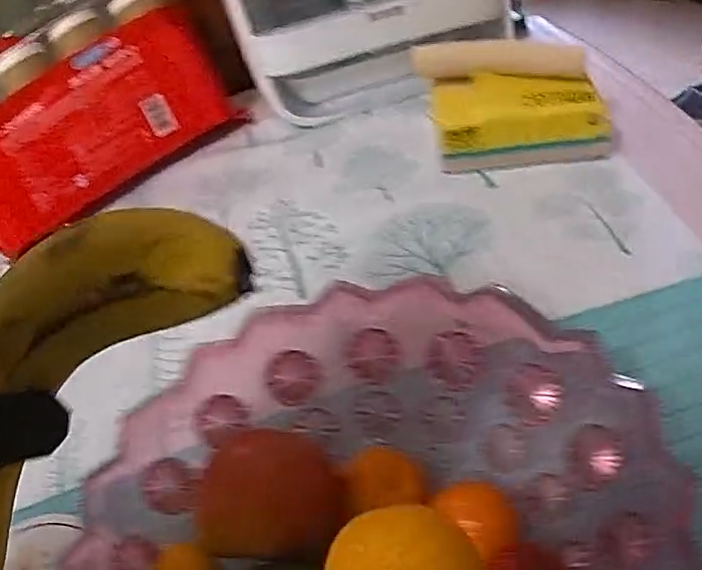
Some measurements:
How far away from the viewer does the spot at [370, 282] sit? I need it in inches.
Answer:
approximately 16.4 in
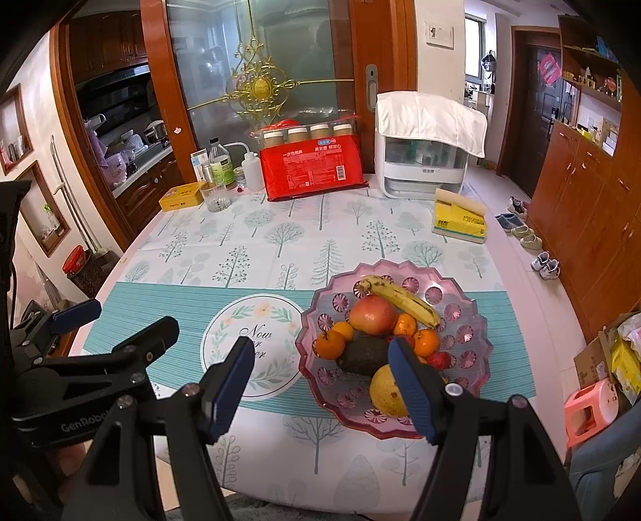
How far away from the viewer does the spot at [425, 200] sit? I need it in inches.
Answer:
approximately 25.1 in
